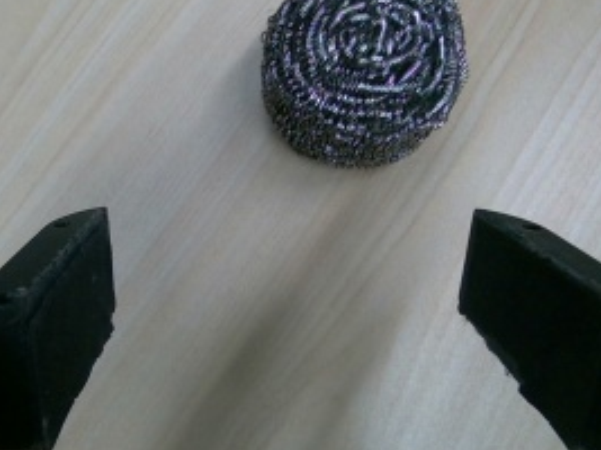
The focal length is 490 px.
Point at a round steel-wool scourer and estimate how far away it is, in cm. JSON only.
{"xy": [365, 61], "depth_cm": 12.8}
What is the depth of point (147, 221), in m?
0.162
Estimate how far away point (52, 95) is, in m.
0.173
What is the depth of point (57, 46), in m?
0.178
